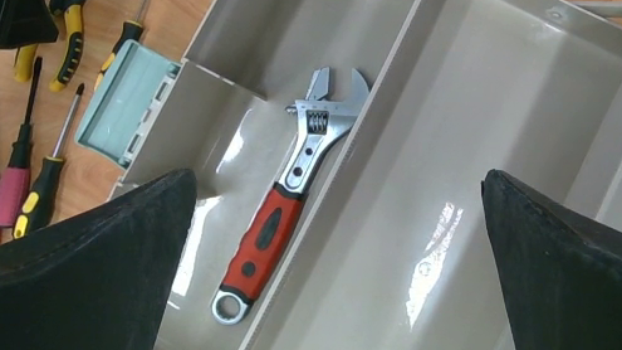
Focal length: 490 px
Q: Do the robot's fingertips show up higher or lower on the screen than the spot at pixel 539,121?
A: lower
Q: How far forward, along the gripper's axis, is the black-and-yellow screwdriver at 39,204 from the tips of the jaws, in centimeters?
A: 14.6 cm
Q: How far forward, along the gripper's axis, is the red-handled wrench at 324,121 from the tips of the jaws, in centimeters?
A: 20.4 cm
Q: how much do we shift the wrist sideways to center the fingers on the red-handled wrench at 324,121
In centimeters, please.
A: left: 2.4 cm
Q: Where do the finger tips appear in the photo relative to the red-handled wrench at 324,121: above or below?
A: below
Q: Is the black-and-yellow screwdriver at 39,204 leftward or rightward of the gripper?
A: left
